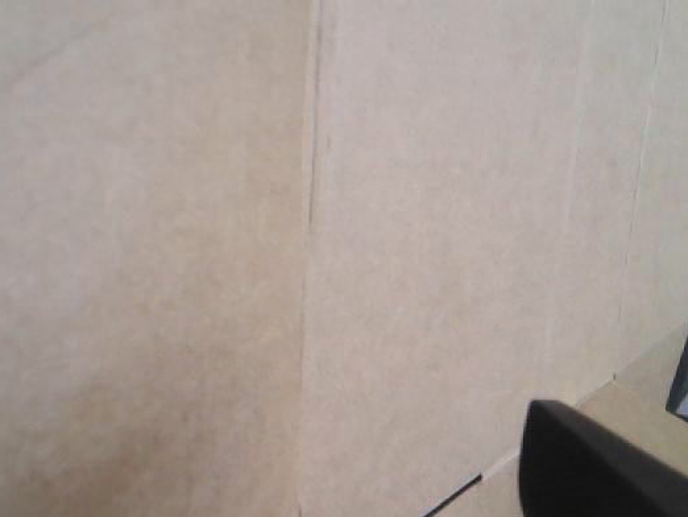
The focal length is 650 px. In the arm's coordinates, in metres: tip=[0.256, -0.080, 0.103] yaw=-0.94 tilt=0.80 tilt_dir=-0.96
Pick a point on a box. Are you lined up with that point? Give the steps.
Box: pixel (190, 264)
Where the gripper would land if lowered vertically: (166, 389)
Gap right in the picture ≈ 0.009 m
Gap up in the picture ≈ 0.027 m
Picture right, in the arm's axes = (cos(yaw), sin(yaw)) = (cos(-0.94), sin(-0.94)) = (0.590, -0.808)
Picture up, in the arm's axes = (-sin(yaw), cos(yaw)) = (0.808, 0.590)
Move = gap right × picture right + gap up × picture up = 0.009 × (0.590, -0.808) + 0.027 × (0.808, 0.590) = (0.027, 0.009) m
Goal = tip + move = (0.256, -0.080) + (0.027, 0.009) = (0.283, -0.071) m
Length of the move = √(0.027² + 0.009²) = 0.028 m
Lined up (within 0.02 m)? 0.028 ≥ 0.02, so no
